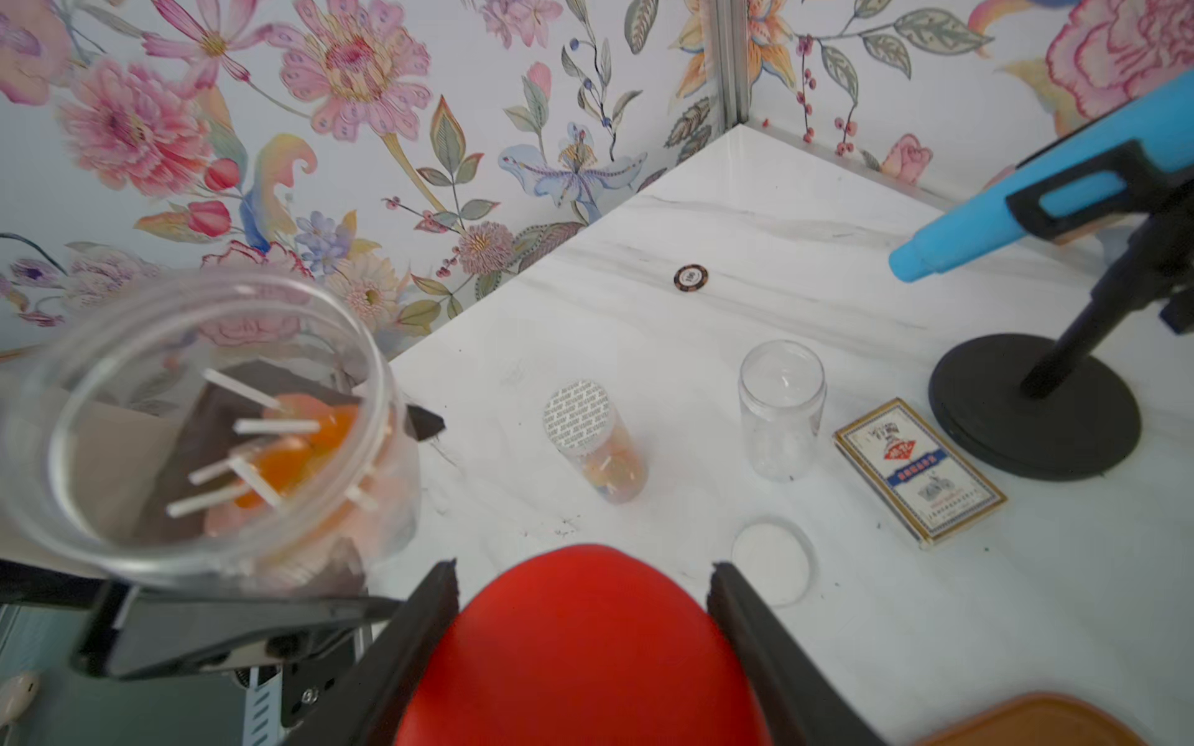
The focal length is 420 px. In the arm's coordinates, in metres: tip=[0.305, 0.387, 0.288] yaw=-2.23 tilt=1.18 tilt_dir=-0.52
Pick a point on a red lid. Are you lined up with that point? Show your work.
Red lid: at (581, 644)
Spot straight below the gripper: (586, 595)
Offset right in the image ≈ 0.004 m
Offset up in the image ≈ -0.011 m
Image right, in the arm's axes = (cos(yaw), sin(yaw)) = (cos(-2.23), sin(-2.23)) = (-0.612, -0.790)
Image up, in the arm's axes = (-sin(yaw), cos(yaw)) = (0.790, -0.612)
Move = offset right · image right + offset up · image up = 0.004 · (-0.612, -0.790) + (-0.011) · (0.790, -0.612) = (-0.011, 0.004) m
Target = tip + move = (0.305, 0.387) + (-0.011, 0.004) = (0.294, 0.391) m
Length of the move = √((-0.011)² + 0.004²) = 0.012 m
Lined up (within 0.02 m)? 0.012 < 0.02, so yes
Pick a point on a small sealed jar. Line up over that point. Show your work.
Small sealed jar: at (597, 446)
Spot straight below the gripper: (586, 595)
Offset right in the image ≈ -0.045 m (measured parallel to the ground, though from here the point appears right of the landing spot)
Offset up in the image ≈ 0.126 m
Image right, in the arm's axes = (cos(yaw), sin(yaw)) = (cos(-2.23), sin(-2.23)) = (-0.612, -0.790)
Image up, in the arm's axes = (-sin(yaw), cos(yaw)) = (0.790, -0.612)
Move = offset right · image right + offset up · image up = -0.045 · (-0.612, -0.790) + 0.126 · (0.790, -0.612) = (0.127, -0.042) m
Target = tip + move = (0.305, 0.387) + (0.127, -0.042) = (0.432, 0.345) m
Length of the move = √(0.127² + (-0.042)²) = 0.134 m
Lined up to begin with (within 0.02 m)? 0.134 ≥ 0.02, so no
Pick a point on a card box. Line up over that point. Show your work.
Card box: at (916, 471)
Spot straight below the gripper: (586, 595)
Offset right in the image ≈ 0.172 m
Offset up in the image ≈ 0.117 m
Image right, in the arm's axes = (cos(yaw), sin(yaw)) = (cos(-2.23), sin(-2.23)) = (-0.612, -0.790)
Image up, in the arm's axes = (-sin(yaw), cos(yaw)) = (0.790, -0.612)
Move = offset right · image right + offset up · image up = 0.172 · (-0.612, -0.790) + 0.117 · (0.790, -0.612) = (-0.013, -0.207) m
Target = tip + move = (0.305, 0.387) + (-0.013, -0.207) = (0.292, 0.180) m
Length of the move = √((-0.013)² + (-0.207)²) = 0.207 m
Lined up to begin with (within 0.02 m)? 0.207 ≥ 0.02, so no
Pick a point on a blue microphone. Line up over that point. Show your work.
Blue microphone: at (977, 234)
Spot straight below the gripper: (586, 595)
Offset right in the image ≈ 0.198 m
Offset up in the image ≈ 0.181 m
Image right, in the arm's axes = (cos(yaw), sin(yaw)) = (cos(-2.23), sin(-2.23)) = (-0.612, -0.790)
Image up, in the arm's axes = (-sin(yaw), cos(yaw)) = (0.790, -0.612)
Move = offset right · image right + offset up · image up = 0.198 · (-0.612, -0.790) + 0.181 · (0.790, -0.612) = (0.022, -0.267) m
Target = tip + move = (0.305, 0.387) + (0.022, -0.267) = (0.327, 0.120) m
Length of the move = √(0.022² + (-0.267)²) = 0.268 m
Lined up to begin with (within 0.02 m)? 0.268 ≥ 0.02, so no
